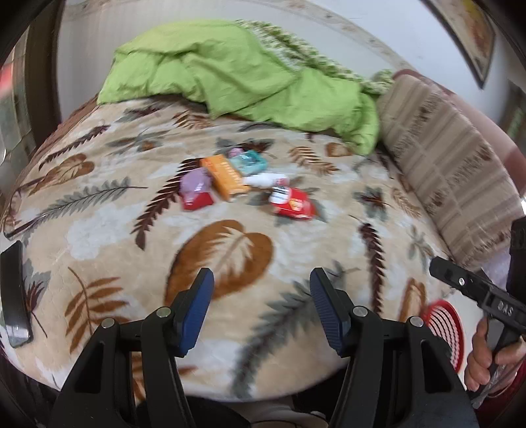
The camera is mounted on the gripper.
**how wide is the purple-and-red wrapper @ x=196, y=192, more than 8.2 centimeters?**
no

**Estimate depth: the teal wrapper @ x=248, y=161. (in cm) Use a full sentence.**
In camera coordinates, the teal wrapper @ x=248, y=161 has a depth of 40 centimeters.

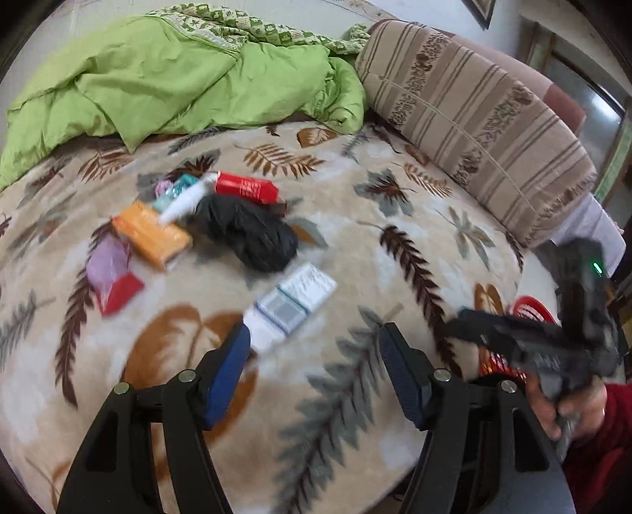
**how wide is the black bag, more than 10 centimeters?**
no

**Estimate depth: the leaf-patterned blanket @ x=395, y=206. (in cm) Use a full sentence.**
In camera coordinates, the leaf-patterned blanket has a depth of 39 centimeters.

